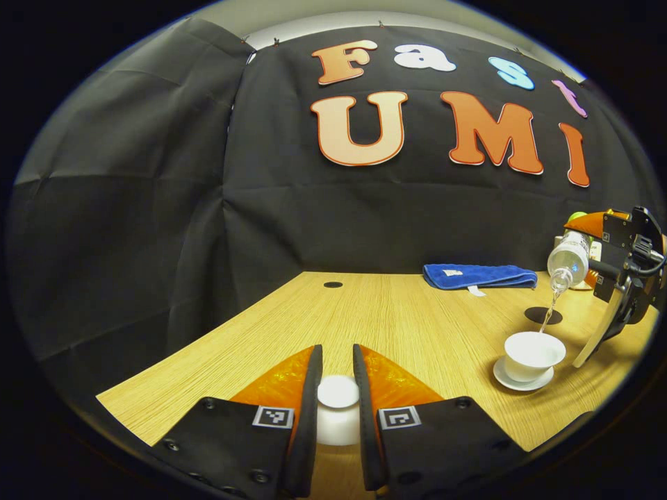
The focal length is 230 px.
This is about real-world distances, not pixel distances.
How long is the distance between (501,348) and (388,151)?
661 millimetres

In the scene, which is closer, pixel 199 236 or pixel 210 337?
pixel 210 337

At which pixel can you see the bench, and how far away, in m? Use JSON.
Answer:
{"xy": [376, 313], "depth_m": 0.449}

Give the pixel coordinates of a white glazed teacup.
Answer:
[533, 354]

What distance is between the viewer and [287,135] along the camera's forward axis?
67.9cm

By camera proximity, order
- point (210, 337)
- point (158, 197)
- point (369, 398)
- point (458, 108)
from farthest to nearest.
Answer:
point (458, 108)
point (158, 197)
point (210, 337)
point (369, 398)

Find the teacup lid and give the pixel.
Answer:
[338, 410]

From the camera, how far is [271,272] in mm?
770

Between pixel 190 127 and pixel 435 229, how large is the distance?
2.791ft

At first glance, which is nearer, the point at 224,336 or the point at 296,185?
the point at 224,336

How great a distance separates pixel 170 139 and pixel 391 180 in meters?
0.68

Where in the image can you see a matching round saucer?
(522, 380)

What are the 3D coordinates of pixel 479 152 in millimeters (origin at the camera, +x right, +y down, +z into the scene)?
(466, -358, 533)

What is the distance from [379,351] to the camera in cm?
29.6

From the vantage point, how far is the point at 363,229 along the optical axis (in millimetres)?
715

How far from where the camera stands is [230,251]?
0.71 meters

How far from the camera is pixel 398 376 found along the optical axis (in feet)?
0.32

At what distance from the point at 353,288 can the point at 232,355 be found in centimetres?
41.6

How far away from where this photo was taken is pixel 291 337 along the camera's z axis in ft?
1.10

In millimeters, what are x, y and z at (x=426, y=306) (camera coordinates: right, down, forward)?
(217, 149, 469)

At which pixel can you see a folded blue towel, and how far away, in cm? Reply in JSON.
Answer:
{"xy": [479, 276], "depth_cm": 55.9}

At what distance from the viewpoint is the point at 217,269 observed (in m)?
0.65
